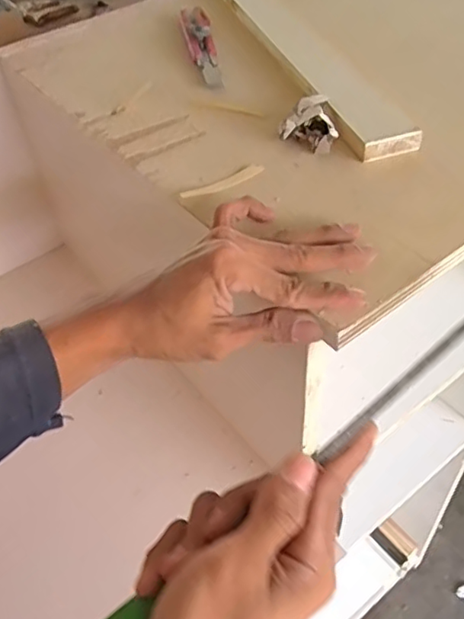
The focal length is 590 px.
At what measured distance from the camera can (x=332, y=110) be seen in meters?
0.49

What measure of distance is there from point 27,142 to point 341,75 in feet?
1.26

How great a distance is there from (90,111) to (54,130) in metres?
0.18

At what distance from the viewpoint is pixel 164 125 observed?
52.8 cm

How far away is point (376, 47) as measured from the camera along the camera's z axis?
0.60 metres

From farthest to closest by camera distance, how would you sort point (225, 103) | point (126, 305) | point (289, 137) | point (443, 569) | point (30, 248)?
point (443, 569) > point (30, 248) > point (225, 103) > point (289, 137) > point (126, 305)

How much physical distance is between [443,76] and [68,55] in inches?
15.22

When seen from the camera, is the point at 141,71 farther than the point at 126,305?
Yes

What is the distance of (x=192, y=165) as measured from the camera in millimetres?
484

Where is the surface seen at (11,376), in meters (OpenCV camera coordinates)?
(-0.125, 0.038, 0.335)

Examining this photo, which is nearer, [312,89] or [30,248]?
[312,89]

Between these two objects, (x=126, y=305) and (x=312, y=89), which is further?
(x=312, y=89)

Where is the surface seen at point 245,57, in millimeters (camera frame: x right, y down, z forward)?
(14, -258, 602)

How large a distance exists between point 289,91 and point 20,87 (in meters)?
0.30

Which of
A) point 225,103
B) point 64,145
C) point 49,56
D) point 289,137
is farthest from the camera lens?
point 64,145

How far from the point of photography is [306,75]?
54.0 cm

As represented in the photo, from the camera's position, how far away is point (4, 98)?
65.8 centimetres

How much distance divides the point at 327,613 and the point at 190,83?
108.4cm

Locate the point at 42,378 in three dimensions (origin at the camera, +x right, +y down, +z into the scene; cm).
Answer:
(-10.9, 4.0, 34.1)

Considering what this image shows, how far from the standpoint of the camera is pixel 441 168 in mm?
469

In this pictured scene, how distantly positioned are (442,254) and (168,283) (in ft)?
0.61

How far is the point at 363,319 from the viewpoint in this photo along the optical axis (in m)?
0.37

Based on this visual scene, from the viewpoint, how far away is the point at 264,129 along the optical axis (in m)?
0.51
